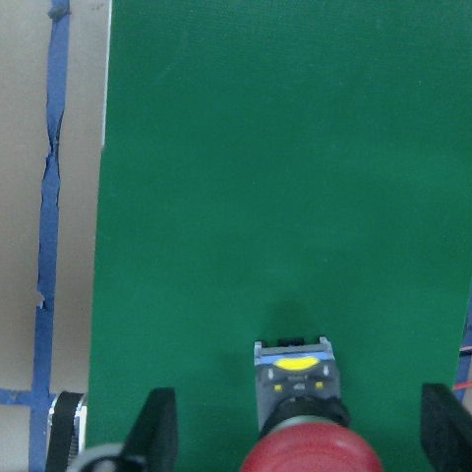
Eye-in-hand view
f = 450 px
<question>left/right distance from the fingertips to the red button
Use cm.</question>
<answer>Right by 0.2 centimetres</answer>
